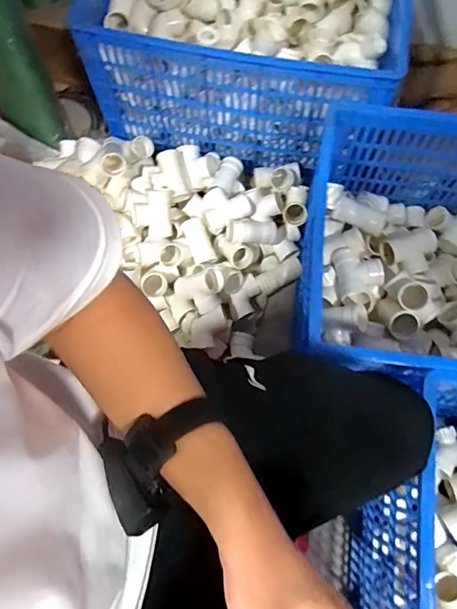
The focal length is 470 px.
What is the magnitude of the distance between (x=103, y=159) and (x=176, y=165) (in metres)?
0.167

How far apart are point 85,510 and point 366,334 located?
25.56 inches

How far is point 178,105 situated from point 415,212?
59.2 centimetres

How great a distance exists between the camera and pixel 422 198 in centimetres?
102.9

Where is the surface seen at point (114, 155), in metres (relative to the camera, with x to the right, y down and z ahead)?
(-0.264, -0.350, 1.080)

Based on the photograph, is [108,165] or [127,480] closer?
[127,480]

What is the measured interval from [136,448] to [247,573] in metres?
0.106

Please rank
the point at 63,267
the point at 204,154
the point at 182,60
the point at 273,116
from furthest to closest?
1. the point at 204,154
2. the point at 273,116
3. the point at 182,60
4. the point at 63,267

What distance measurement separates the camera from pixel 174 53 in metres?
0.884

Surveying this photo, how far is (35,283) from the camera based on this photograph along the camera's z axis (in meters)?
0.269

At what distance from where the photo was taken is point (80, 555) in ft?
1.036

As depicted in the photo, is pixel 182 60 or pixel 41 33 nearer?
pixel 182 60

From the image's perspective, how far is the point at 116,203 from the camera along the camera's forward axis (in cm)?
107.4

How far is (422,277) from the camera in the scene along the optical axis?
3.090ft

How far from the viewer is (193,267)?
1082 millimetres

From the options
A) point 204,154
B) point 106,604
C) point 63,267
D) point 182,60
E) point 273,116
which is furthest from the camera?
point 204,154

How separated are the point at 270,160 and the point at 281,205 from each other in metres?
0.133

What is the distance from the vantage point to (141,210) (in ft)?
3.450

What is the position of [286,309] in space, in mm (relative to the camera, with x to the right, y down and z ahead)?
(140, 7, 1106)

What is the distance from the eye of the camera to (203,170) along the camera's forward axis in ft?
3.640

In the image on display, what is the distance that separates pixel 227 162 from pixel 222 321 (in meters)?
0.400

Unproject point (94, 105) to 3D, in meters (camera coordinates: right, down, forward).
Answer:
(-0.373, -0.561, 1.290)
